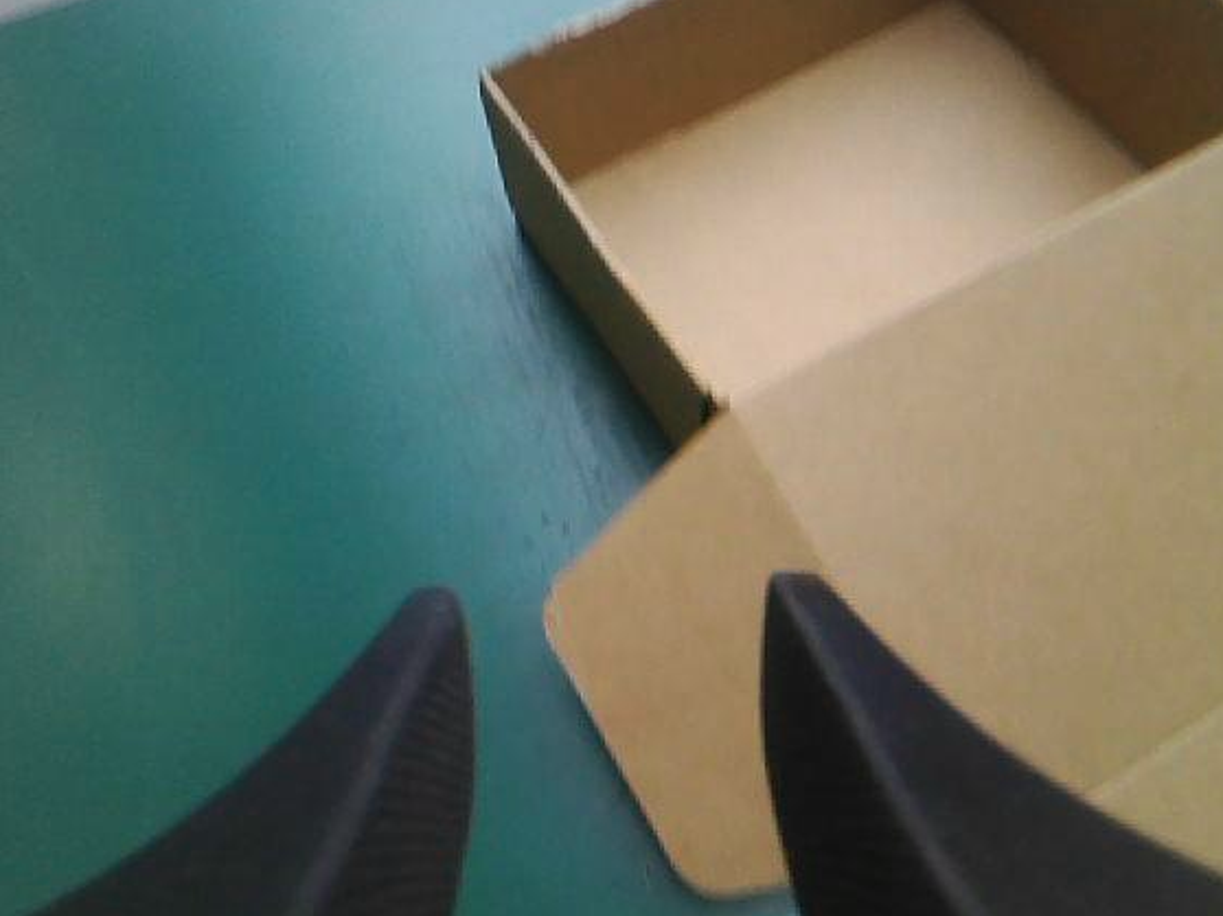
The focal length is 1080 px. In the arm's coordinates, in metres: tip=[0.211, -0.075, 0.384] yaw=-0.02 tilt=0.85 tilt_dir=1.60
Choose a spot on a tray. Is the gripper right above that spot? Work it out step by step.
Tray: at (853, 191)
Going straight down, the gripper lands at: (662, 860)
Gap right in the image ≈ 0.109 m
Gap up in the image ≈ 0.298 m
Image right, in the arm's axes = (cos(yaw), sin(yaw)) = (cos(-0.02), sin(-0.02)) = (1.000, -0.020)
Image up, in the arm's axes = (-sin(yaw), cos(yaw)) = (0.020, 1.000)
Move = gap right × image right + gap up × image up = 0.109 × (1.000, -0.020) + 0.298 × (0.020, 1.000) = (0.115, 0.296) m
Target = tip + move = (0.211, -0.075) + (0.115, 0.296) = (0.326, 0.221) m
Length of the move = √(0.115² + 0.296²) = 0.318 m
Lined up (within 0.02 m)? 0.318 ≥ 0.02, so no
